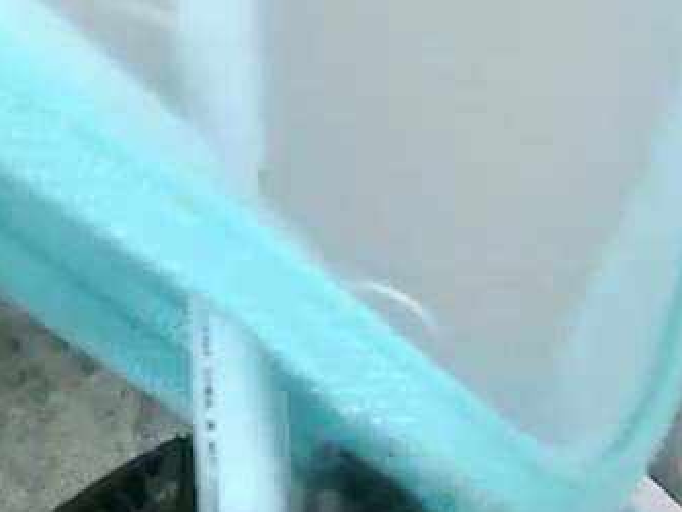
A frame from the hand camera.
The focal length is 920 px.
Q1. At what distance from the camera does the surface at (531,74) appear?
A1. 198 mm

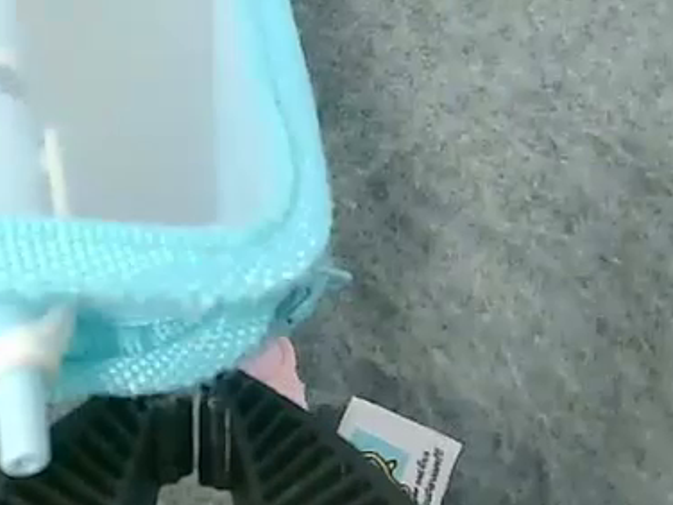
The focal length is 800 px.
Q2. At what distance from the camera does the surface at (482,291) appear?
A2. 215 mm

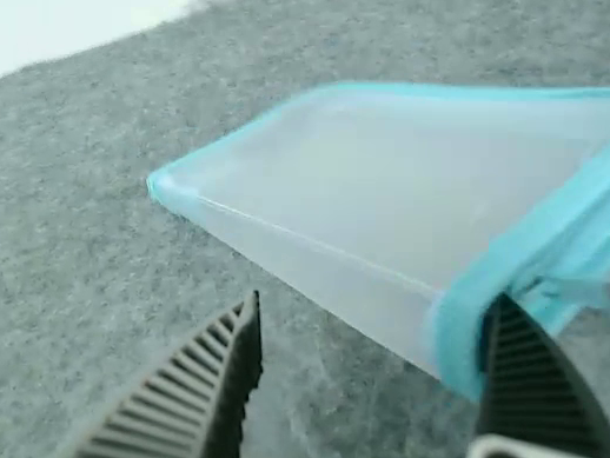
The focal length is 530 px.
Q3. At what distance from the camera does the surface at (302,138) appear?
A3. 256 mm

